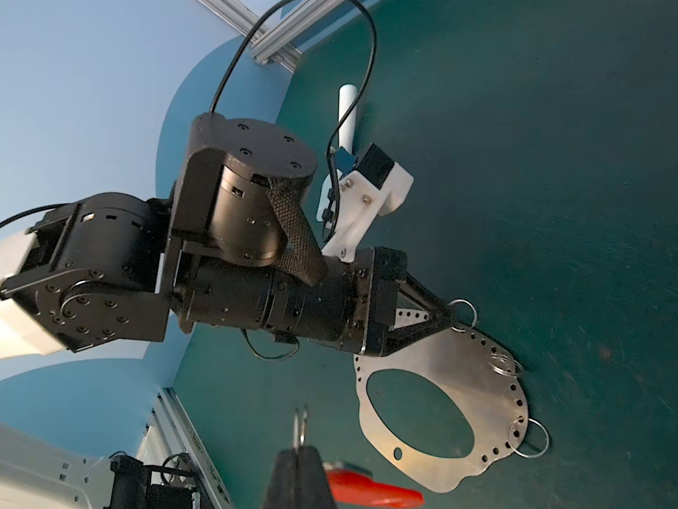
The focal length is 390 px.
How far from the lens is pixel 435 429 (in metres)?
0.316

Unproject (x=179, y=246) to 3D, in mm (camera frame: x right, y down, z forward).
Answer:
(-87, -4, 203)

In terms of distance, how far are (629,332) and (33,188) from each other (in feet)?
2.611

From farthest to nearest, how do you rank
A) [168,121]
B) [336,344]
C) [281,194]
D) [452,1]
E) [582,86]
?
[168,121], [452,1], [582,86], [336,344], [281,194]

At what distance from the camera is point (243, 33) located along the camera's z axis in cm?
80.4

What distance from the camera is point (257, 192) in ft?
0.646

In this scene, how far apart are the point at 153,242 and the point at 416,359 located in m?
0.237

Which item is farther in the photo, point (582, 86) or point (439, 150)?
point (439, 150)

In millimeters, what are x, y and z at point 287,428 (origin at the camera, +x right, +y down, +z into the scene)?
(-61, 183, 444)

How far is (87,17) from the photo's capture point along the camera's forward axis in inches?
25.17

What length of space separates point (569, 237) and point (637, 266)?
43 millimetres

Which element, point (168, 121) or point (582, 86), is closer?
point (582, 86)

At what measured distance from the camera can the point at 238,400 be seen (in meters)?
0.544

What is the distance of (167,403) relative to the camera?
721 millimetres

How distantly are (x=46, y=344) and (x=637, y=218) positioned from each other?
36.6cm

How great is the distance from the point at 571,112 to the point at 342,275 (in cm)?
22.0

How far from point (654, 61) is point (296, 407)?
16.41 inches

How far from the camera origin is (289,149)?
0.683 ft

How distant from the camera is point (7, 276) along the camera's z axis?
0.190 m

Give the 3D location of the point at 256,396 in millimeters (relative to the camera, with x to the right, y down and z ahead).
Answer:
(-112, 174, 514)

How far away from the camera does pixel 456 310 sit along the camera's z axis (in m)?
0.339

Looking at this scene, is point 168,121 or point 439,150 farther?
point 168,121

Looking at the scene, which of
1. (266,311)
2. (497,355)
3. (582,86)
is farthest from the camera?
(582,86)
